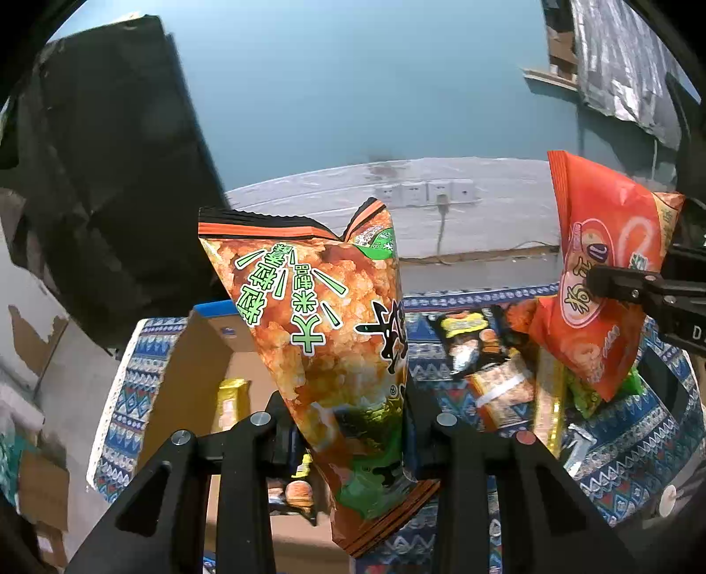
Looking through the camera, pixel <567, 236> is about 13.1 cm away.
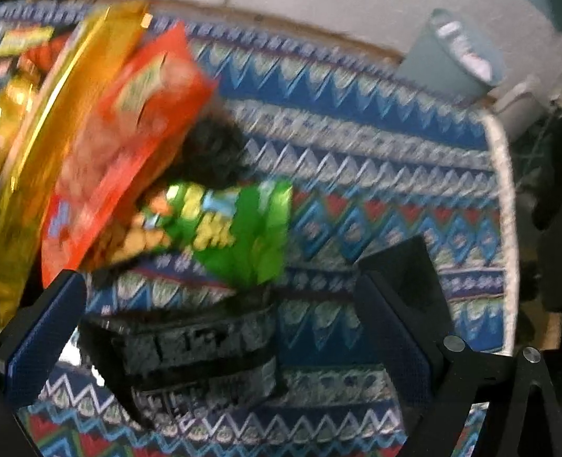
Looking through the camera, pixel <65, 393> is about 15.8 cm away.
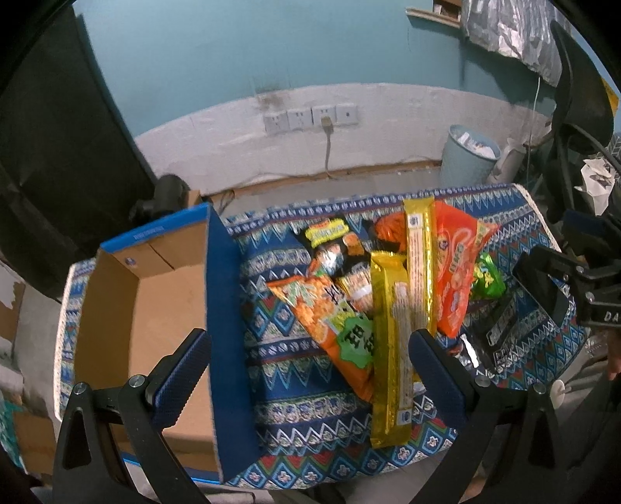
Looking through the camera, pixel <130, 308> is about 32.5 cm away.
